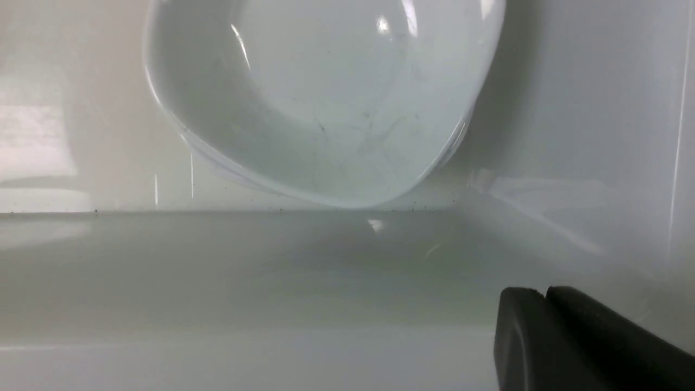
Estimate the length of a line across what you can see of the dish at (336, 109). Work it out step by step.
Actual size ≈ 11.4 cm
Edge pixels: (157, 103), (474, 103)
Apparent size = 474 - 157 = 317 px
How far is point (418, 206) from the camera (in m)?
0.29
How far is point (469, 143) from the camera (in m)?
0.29
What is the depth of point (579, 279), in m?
0.19
